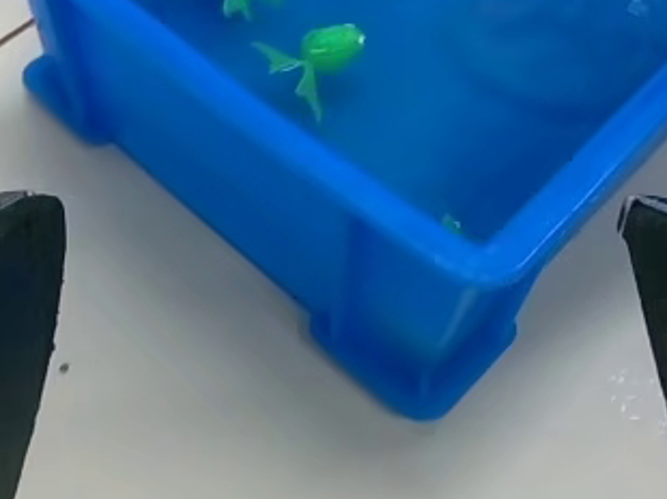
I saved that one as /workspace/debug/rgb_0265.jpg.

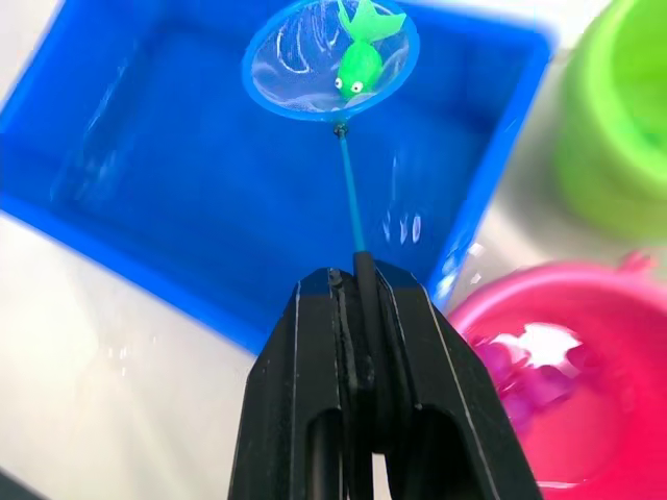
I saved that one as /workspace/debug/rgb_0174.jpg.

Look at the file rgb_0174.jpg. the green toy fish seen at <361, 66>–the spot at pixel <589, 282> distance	12.9 cm.
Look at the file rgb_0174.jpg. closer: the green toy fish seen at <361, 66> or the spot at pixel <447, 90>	The green toy fish seen at <361, 66>.
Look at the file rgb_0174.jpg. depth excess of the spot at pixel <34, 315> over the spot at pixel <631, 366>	10.8 cm.
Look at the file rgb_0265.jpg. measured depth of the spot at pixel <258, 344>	23.9 cm.
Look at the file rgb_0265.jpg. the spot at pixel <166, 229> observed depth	25.9 cm.
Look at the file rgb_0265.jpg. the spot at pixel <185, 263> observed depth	25.2 cm.
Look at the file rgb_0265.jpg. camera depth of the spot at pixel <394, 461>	22.2 cm.
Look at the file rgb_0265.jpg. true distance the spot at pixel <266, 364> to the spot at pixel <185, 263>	4.1 cm.
